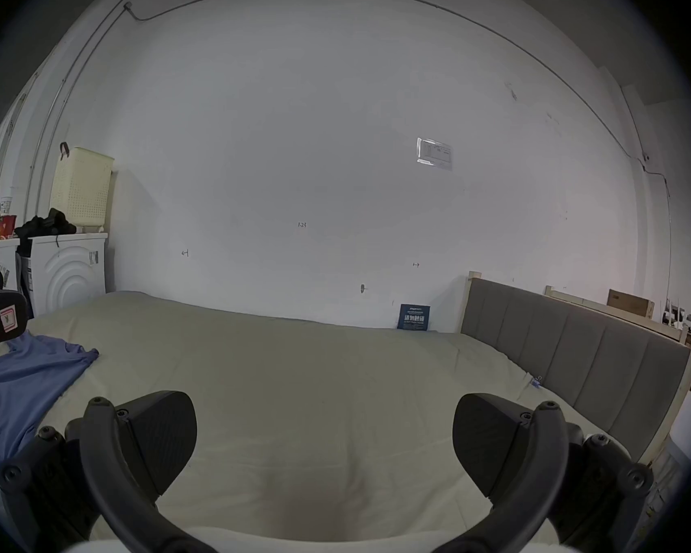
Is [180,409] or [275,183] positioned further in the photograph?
[275,183]

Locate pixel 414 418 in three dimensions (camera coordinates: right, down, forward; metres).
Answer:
(0.166, 0.328, 0.460)

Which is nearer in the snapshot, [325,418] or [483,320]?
[325,418]

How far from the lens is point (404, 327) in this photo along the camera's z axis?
1.216 meters

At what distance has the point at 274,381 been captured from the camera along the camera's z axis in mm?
547

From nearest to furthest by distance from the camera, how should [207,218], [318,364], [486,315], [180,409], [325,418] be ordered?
[180,409], [325,418], [318,364], [486,315], [207,218]

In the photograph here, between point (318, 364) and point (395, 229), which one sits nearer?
point (318, 364)

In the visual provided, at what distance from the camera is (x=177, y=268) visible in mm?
1059

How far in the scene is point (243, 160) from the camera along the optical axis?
1.032m

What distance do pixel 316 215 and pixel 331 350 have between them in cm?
65.0

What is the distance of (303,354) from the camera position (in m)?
0.729

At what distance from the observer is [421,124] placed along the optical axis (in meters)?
1.093

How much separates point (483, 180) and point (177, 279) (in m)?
1.869

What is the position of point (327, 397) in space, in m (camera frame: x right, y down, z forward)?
(-0.042, 0.297, 0.515)

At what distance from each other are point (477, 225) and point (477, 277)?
0.324 meters

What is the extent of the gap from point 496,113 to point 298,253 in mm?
1637

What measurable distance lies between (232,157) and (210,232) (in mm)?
418

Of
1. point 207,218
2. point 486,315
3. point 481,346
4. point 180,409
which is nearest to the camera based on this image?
point 180,409

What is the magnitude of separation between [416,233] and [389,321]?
481 mm

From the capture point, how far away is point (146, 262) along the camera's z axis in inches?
40.53

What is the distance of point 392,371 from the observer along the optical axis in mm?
684

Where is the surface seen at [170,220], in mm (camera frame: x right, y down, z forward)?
(-968, -321, 1023)

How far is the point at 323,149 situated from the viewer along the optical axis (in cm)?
106.8
